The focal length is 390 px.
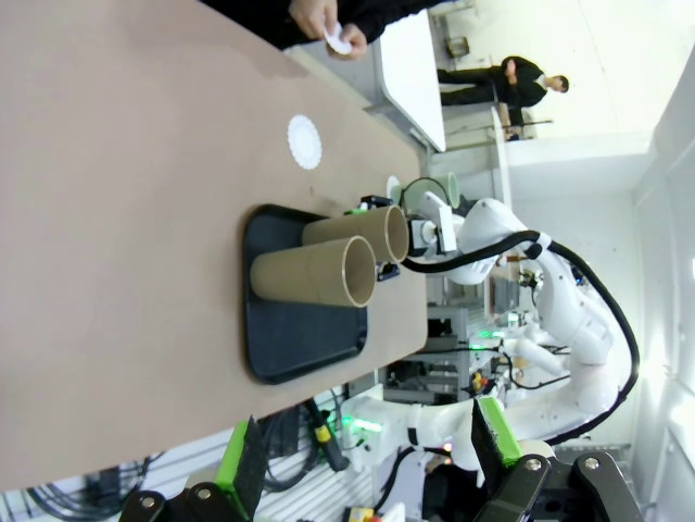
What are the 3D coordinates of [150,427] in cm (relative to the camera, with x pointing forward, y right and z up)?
(38.0, -22.0, -18.0)

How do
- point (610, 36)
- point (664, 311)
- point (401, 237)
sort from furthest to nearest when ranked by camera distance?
1. point (610, 36)
2. point (664, 311)
3. point (401, 237)

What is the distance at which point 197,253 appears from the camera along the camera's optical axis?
45.4 cm

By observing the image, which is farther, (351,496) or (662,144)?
(662,144)

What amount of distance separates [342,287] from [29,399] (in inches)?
14.04

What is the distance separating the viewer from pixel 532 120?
12.777 ft

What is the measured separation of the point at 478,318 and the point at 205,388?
261.3cm

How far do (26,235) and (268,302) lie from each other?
13.74 inches

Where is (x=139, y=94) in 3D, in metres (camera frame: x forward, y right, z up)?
(0.371, -0.232, 0.193)

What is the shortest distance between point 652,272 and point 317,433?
4.10m

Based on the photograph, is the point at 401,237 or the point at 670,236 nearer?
the point at 401,237

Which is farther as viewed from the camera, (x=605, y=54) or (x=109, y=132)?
(x=605, y=54)

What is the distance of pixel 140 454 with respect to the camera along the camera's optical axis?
0.36 meters

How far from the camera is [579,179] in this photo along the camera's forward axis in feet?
11.99

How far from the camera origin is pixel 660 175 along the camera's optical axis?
2.72 m

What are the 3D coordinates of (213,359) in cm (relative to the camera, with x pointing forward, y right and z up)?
(46.9, -16.8, -11.6)

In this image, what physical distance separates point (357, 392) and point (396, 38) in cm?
106.3

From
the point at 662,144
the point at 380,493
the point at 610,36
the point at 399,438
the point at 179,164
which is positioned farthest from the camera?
the point at 610,36

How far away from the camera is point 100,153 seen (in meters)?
0.34

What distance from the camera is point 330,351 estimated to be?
0.71 metres

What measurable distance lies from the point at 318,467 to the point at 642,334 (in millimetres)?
4485

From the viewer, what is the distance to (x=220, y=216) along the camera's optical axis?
19.23 inches

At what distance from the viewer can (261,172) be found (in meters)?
0.55
